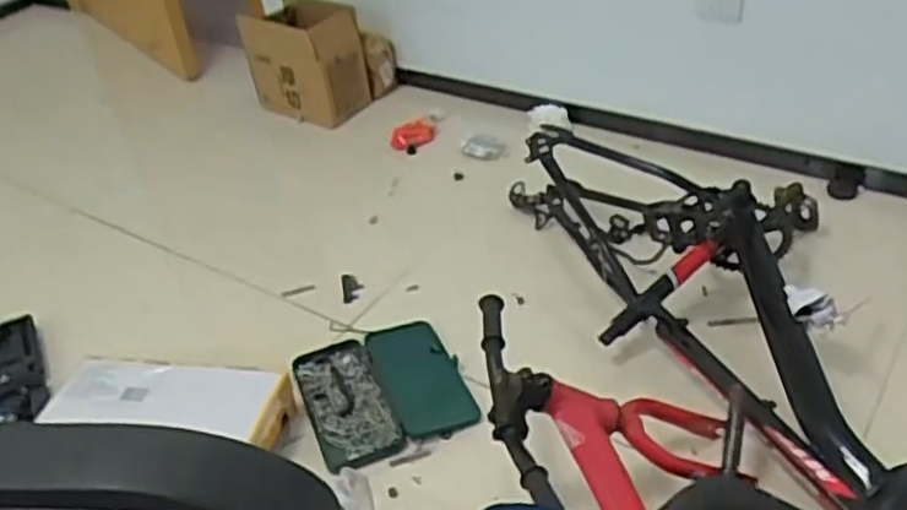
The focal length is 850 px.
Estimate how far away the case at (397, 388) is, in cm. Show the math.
Edges: (309, 420), (458, 367)
True size ≈ 24.7 cm
Apparent size = √((458 − 309)² + (420 − 367)²) = 158 px
Distance from the camera = focal length × true size ÷ apparent size = 850 × 24.7 ÷ 158 = 132.9 cm
